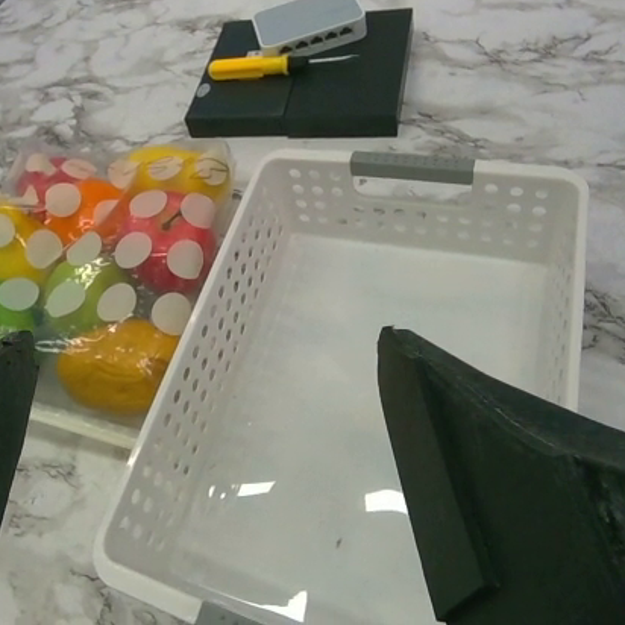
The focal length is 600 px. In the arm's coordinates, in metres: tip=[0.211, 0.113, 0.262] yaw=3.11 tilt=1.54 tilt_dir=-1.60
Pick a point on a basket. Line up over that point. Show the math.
Basket: at (260, 511)
Spot straight below the gripper: (335, 561)
Error right in the image ≈ -0.042 m
Error up in the image ≈ 0.032 m
Image right, in the arm's axes = (cos(yaw), sin(yaw)) = (cos(3.11), sin(3.11)) = (-1.000, 0.032)
Image up, in the arm's axes = (-sin(yaw), cos(yaw)) = (-0.032, -1.000)
Move = error right * image right + error up * image up = -0.042 * (-1.000, 0.032) + 0.032 * (-0.032, -1.000) = (0.041, -0.033) m
Goal = tip + move = (0.211, 0.113) + (0.041, -0.033) = (0.252, 0.080) m
Distance to move = sqrt(0.041^2 + (-0.033)^2) = 0.053 m
Lined up before moving (within 0.02 m)? 0.053 >= 0.02, so no
